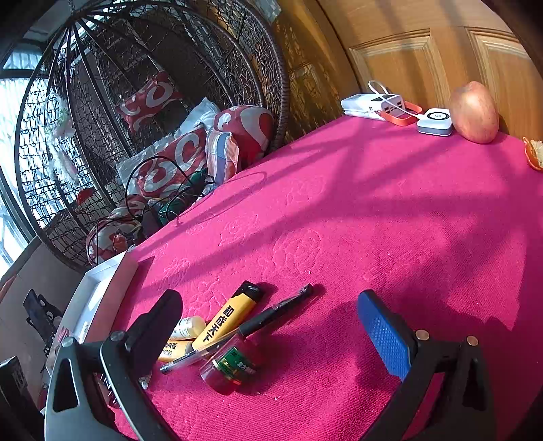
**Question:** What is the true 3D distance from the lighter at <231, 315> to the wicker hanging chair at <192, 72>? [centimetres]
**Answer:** 100.9 centimetres

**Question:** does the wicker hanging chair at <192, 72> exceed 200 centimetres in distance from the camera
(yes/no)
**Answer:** No

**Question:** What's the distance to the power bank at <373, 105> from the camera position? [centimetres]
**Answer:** 31.0 centimetres

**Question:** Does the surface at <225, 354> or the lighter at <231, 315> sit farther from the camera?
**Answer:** The lighter at <231, 315>

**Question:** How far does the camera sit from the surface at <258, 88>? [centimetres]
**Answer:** 56.4 centimetres

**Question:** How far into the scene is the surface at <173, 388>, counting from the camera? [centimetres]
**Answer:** 13.3 centimetres

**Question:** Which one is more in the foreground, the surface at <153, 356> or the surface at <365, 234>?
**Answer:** The surface at <153, 356>

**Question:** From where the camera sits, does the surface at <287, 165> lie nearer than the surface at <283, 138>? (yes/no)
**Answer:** Yes

